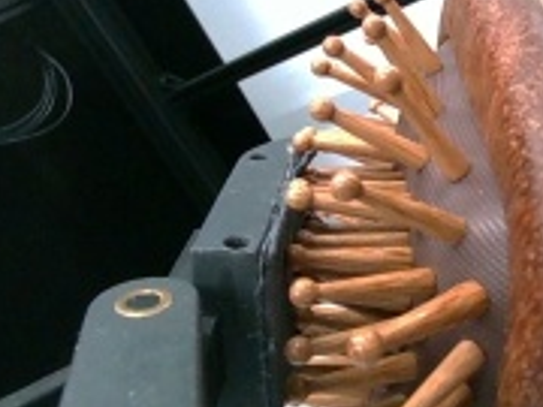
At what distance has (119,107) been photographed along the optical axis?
1.503 meters

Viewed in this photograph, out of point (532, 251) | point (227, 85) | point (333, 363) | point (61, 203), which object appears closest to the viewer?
point (532, 251)

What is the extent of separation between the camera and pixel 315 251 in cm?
9.3

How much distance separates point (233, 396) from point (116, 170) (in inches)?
57.13

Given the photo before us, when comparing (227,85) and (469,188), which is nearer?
(469,188)

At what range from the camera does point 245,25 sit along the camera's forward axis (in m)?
1.550

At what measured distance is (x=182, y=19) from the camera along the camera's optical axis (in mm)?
1360

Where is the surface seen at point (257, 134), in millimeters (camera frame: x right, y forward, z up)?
(-25, 1426, 151)

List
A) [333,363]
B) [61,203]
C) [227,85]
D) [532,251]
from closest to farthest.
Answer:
[532,251]
[333,363]
[227,85]
[61,203]

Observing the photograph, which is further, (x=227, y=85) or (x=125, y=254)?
(x=125, y=254)

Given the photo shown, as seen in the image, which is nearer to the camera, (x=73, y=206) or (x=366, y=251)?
(x=366, y=251)

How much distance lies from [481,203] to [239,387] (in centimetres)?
3.9

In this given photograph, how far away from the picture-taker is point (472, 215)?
0.085m

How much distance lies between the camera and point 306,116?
162.7 cm

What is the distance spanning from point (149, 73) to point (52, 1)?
233 millimetres

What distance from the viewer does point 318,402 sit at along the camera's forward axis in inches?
3.49

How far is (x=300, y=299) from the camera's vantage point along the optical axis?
0.289 feet

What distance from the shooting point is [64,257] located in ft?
4.697

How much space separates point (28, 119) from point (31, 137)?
0.037 m

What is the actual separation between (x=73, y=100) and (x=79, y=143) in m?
0.091

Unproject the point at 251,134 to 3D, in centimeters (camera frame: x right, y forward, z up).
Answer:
(-3.8, 143.4, 15.1)

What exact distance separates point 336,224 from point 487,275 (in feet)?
0.087

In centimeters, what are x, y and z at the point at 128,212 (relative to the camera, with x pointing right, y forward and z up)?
(-30.4, 150.7, -1.6)
